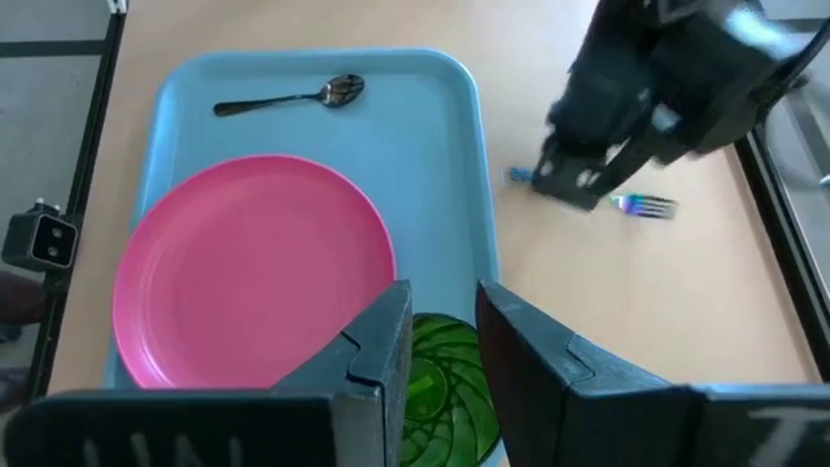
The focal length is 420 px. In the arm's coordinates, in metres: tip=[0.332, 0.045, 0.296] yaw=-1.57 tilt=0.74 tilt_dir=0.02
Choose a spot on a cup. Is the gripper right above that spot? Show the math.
Cup: at (446, 382)
Going straight down, the gripper lands at: (427, 373)
Error right in the image: about 0.017 m
Error up in the image: about -0.007 m
Image right, in the arm's axes = (cos(yaw), sin(yaw)) = (cos(-1.57), sin(-1.57)) = (0.001, -1.000)
Image up, in the arm's axes = (-sin(yaw), cos(yaw)) = (1.000, 0.001)
Move = error right * image right + error up * image up = 0.017 * (0.001, -1.000) + (-0.007) * (1.000, 0.001) = (-0.007, -0.017) m
New position = tip + move = (0.332, 0.045) + (-0.007, -0.017) = (0.325, 0.028) m
Length of the move = sqrt((-0.007)^2 + (-0.017)^2) = 0.018 m
Lined up (within 0.02 m)? 0.018 < 0.02, so yes
